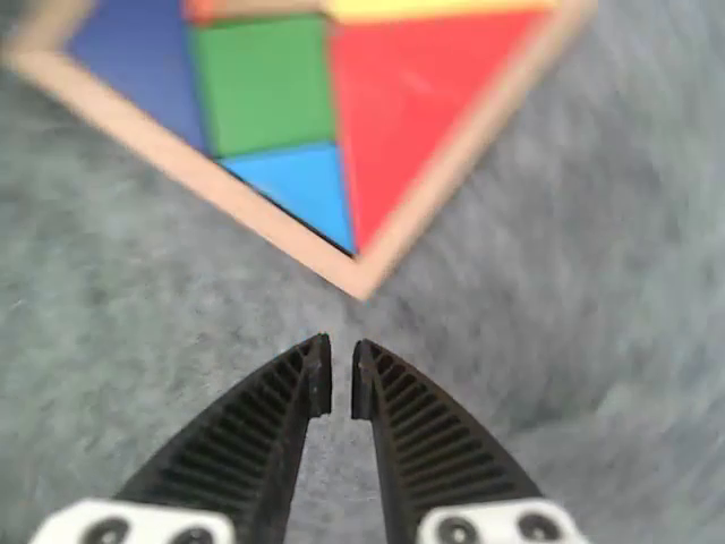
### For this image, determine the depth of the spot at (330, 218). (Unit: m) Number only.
0.158

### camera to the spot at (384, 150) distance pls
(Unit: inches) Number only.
6.1

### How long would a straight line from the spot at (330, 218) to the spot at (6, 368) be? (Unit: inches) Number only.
4.3

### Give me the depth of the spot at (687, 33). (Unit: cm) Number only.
17.2

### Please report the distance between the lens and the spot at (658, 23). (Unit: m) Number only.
0.170

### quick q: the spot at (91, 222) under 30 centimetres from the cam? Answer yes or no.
Yes

